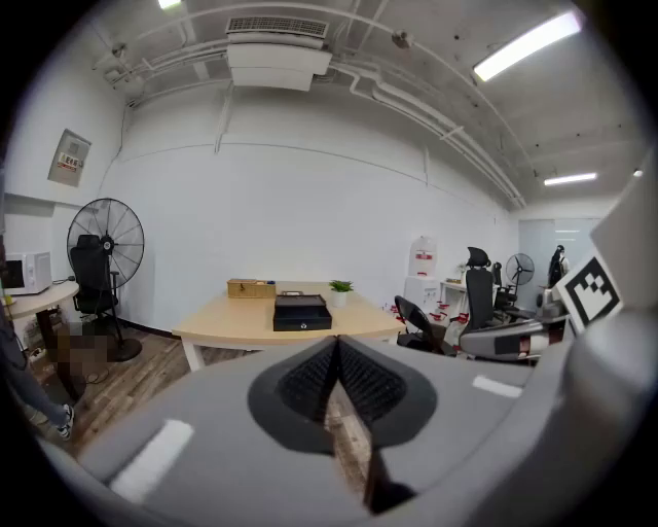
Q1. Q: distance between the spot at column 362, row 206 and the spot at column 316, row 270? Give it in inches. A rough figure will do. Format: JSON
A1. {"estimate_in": 33}

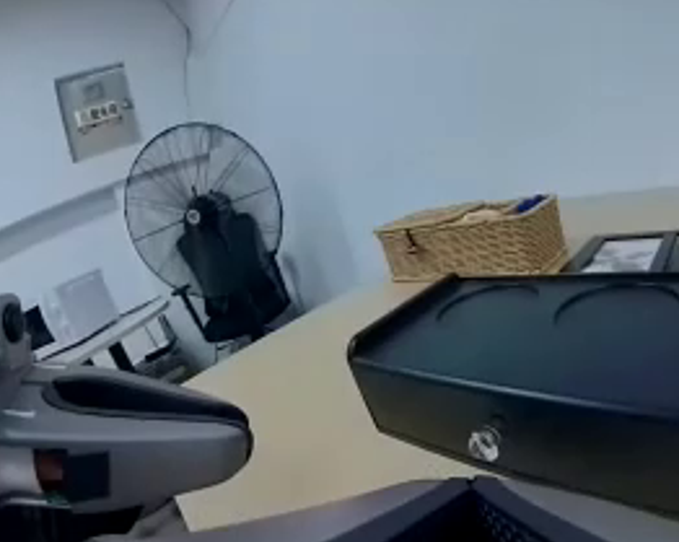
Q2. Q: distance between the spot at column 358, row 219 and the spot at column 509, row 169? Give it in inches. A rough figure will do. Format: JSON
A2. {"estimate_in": 31}

